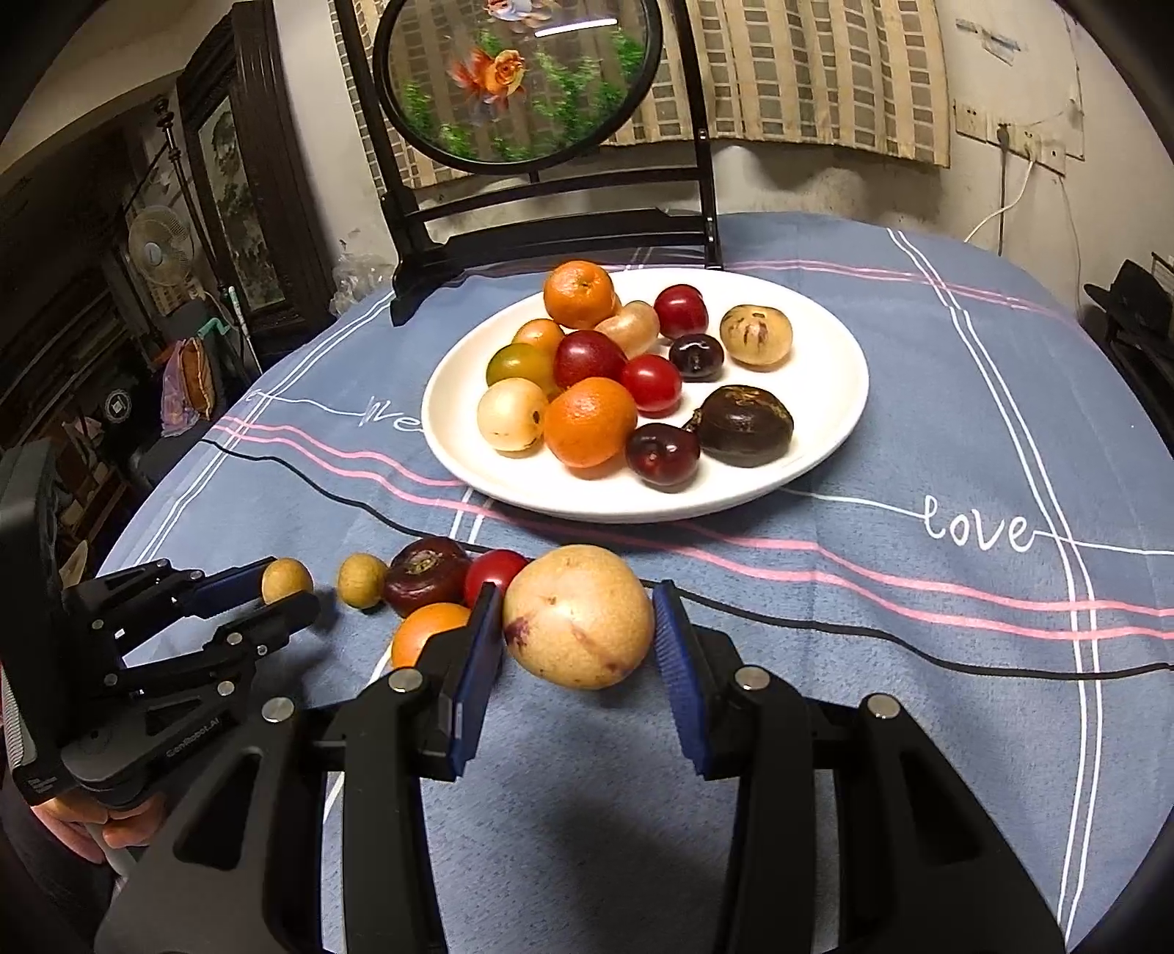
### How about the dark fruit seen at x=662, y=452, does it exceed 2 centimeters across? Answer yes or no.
yes

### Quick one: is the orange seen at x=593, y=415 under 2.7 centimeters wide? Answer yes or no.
no

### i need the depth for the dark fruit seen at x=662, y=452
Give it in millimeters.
187 millimeters

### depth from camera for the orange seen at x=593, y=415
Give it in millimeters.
195 millimeters

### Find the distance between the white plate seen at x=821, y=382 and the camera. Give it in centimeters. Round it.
22 centimeters

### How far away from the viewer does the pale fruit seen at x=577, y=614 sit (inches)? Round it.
4 inches

